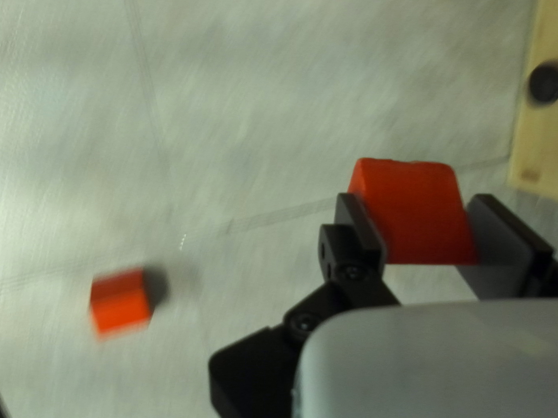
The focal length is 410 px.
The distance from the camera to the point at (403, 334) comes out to 8 cm.
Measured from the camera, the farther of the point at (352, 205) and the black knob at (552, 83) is the black knob at (552, 83).
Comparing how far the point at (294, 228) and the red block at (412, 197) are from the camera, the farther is the point at (294, 228).
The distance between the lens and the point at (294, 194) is 34 cm.
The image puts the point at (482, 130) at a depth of 37 cm.
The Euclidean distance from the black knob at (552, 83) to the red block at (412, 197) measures 22 cm.
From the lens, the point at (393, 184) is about 16 cm away.
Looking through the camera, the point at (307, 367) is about 7 cm away.
